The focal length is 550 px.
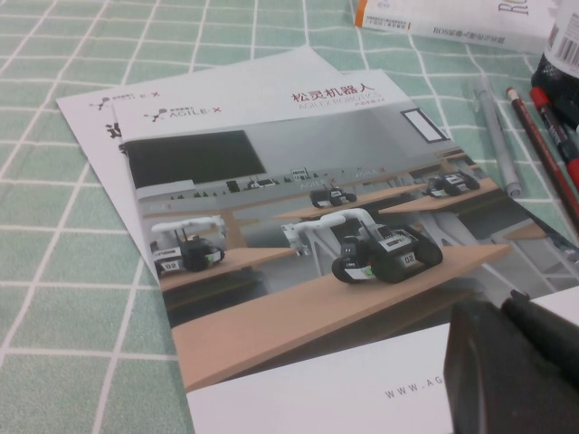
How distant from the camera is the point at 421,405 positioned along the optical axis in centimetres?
22.6

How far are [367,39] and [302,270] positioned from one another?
11.65 inches

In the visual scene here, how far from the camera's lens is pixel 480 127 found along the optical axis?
15.53 inches

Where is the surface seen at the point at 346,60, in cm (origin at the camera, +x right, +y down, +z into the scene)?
(4.7, -13.8, 47.0)

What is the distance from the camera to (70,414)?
230 millimetres

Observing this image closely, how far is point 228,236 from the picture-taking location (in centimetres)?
30.1

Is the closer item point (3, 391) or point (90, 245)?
point (3, 391)

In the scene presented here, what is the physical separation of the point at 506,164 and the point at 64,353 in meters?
0.28

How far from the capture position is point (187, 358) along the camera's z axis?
0.24 metres

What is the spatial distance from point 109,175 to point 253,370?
17.4 centimetres

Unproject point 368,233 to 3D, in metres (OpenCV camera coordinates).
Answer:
(0.042, 0.006, 0.300)

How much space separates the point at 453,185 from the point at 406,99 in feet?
0.35

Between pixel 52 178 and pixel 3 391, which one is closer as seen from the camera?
pixel 3 391

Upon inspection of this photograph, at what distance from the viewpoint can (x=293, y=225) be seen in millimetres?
307

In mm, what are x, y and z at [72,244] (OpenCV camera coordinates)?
(-120, 12, 303)

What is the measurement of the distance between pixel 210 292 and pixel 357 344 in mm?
76

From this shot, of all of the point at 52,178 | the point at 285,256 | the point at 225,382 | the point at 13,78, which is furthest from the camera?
the point at 13,78

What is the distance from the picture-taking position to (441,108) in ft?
1.35

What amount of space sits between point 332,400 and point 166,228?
135mm

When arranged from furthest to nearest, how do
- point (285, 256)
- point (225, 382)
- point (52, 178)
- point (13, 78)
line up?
point (13, 78) > point (52, 178) > point (285, 256) > point (225, 382)

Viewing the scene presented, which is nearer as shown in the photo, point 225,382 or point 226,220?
point 225,382

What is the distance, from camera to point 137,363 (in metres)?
0.25

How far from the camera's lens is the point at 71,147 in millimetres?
367
